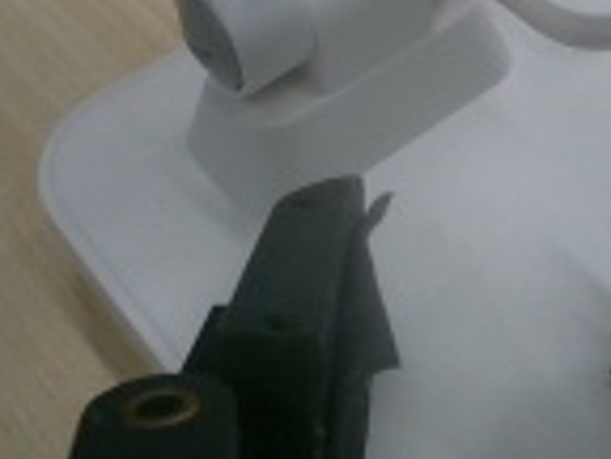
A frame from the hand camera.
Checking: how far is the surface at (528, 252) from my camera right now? 0.117 metres.
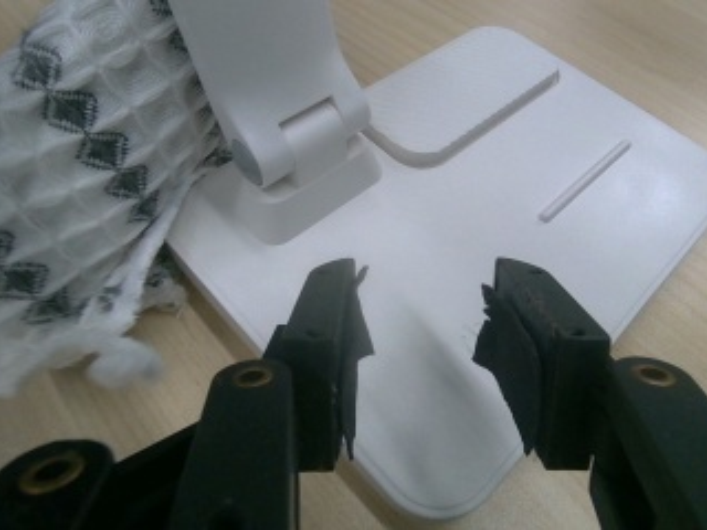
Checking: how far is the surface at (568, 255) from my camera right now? 0.143 metres.
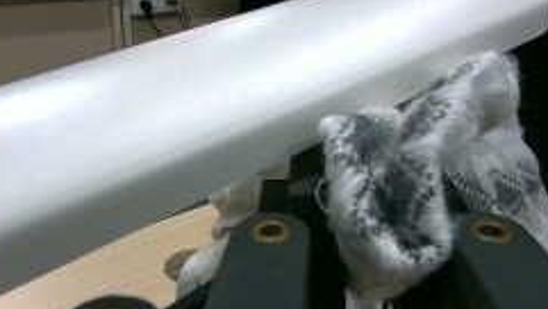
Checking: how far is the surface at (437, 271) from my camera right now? 0.073 metres.
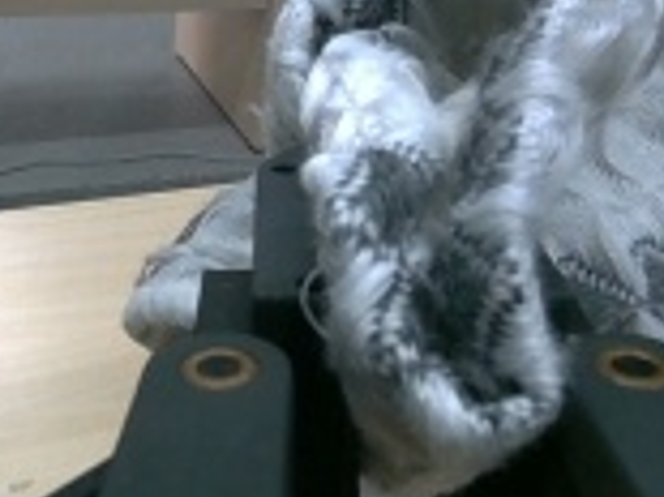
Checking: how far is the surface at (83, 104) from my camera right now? 2.089 metres.
